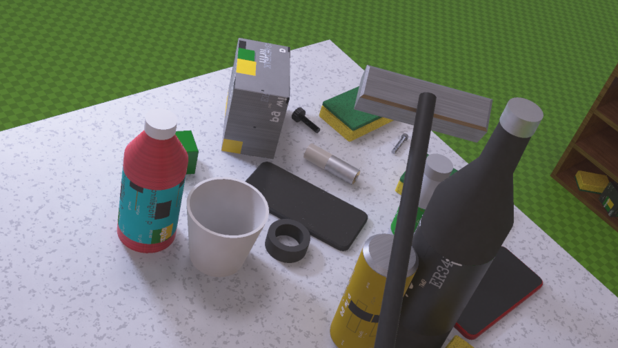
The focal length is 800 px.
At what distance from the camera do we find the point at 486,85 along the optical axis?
2.839 metres

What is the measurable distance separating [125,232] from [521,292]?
44.3 cm

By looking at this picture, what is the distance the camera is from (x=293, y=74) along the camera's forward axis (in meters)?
1.117

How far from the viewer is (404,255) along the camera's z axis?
484 millimetres

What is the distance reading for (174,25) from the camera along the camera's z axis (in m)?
2.675

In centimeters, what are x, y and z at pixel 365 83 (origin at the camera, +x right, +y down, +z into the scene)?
(3.8, -6.1, 53.9)

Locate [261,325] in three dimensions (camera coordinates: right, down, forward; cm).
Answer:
(-4.7, 15.2, 80.2)

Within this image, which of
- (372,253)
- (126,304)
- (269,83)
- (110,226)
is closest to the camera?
(372,253)

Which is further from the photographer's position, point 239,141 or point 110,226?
point 239,141

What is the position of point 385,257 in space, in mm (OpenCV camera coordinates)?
(69, 75, 721)

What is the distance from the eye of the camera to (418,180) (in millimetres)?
508

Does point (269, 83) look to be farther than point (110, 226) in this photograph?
Yes

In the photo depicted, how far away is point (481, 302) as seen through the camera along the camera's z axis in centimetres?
87.9

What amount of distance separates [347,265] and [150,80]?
1685 millimetres

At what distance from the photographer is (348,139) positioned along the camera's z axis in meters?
1.035

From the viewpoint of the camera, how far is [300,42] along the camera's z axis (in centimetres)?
277.0

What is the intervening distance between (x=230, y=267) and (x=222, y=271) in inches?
0.40

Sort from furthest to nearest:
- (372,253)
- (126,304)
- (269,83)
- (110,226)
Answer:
(269,83), (110,226), (126,304), (372,253)

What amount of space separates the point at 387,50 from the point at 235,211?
2.098 metres

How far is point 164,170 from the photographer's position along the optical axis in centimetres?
76.1

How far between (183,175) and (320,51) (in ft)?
1.483

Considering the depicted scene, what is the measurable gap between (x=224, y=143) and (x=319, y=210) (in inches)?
5.68
